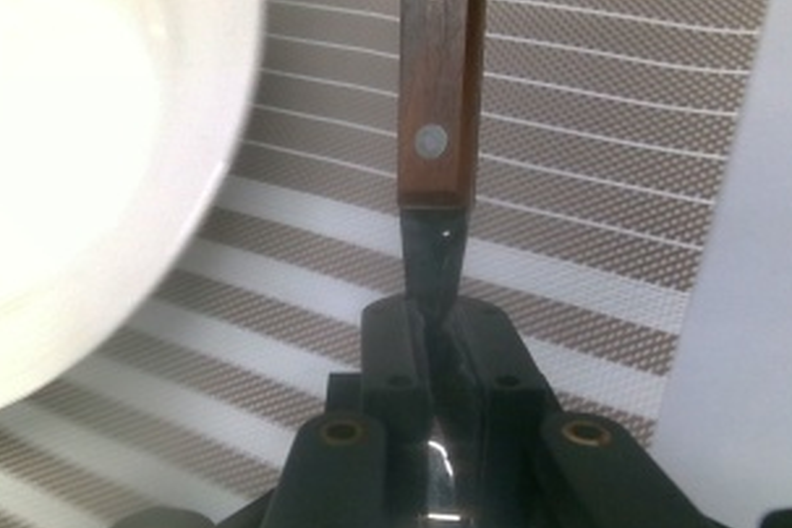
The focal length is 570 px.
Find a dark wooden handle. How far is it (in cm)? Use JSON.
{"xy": [445, 116], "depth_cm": 7.9}
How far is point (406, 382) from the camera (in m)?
0.077
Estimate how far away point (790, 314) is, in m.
0.138
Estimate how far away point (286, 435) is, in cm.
16.1
